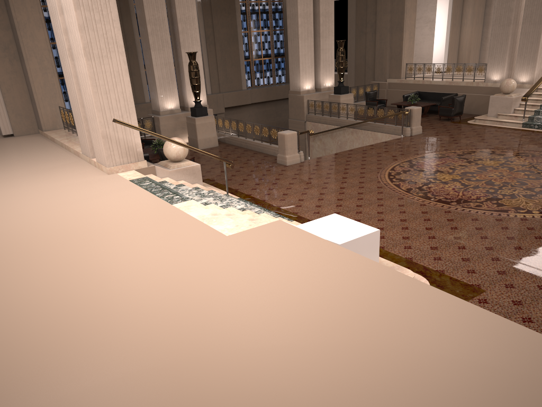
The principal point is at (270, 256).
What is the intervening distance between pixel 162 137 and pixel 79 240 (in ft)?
10.4

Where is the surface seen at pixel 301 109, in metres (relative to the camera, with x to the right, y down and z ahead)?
(1.20, -5.71, 18.13)

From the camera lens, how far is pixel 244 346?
11.3ft

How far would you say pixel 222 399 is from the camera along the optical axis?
2.95 meters

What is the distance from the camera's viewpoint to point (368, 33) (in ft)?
67.5

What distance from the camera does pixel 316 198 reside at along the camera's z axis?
375 inches

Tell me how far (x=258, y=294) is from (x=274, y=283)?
0.25 m

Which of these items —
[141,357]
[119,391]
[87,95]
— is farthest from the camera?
[87,95]

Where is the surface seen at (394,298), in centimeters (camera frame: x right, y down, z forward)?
(105, 35, 394)

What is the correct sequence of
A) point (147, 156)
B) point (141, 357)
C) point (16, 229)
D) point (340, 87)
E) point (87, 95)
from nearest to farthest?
point (141, 357) < point (16, 229) < point (87, 95) < point (147, 156) < point (340, 87)

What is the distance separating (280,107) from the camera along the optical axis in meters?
26.0

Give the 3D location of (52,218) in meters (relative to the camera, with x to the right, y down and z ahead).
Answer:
(-3.00, -0.54, 6.42)

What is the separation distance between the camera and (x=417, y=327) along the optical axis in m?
3.53

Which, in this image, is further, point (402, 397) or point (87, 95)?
point (87, 95)

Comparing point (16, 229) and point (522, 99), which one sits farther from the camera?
point (522, 99)

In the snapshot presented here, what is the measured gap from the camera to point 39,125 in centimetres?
1299

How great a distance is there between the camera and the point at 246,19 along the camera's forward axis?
23.5 m

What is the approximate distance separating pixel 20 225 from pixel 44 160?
14.1 feet

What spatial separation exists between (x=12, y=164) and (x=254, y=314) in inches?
327

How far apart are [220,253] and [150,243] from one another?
933mm

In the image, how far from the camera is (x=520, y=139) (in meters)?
13.2

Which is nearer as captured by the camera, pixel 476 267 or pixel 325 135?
pixel 476 267

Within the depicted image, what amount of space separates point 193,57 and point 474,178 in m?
8.71
